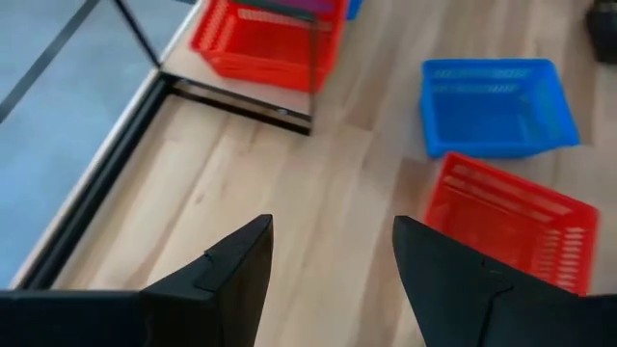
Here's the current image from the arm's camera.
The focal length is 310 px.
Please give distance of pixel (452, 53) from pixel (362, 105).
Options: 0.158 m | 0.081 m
0.158 m
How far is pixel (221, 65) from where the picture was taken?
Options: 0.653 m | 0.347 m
0.347 m
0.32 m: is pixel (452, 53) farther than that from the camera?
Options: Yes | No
Yes
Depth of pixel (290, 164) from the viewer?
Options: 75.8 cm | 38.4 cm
38.4 cm
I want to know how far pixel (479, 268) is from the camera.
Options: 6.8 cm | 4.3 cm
6.8 cm
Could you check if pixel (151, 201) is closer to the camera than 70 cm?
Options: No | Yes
Yes
